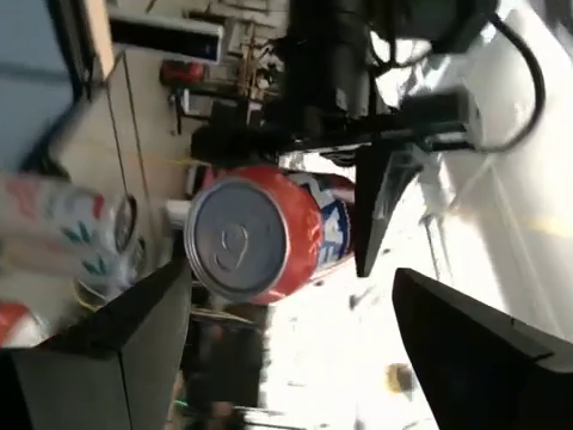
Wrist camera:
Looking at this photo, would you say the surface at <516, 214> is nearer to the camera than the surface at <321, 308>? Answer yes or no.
yes
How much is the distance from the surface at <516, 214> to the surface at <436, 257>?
Looks like 81 cm.
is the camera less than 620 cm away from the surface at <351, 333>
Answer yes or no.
yes
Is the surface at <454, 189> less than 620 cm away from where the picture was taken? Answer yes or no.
yes
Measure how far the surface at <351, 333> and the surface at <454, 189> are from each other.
They're about 167 cm apart.
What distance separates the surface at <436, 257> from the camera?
364 cm, roughly.
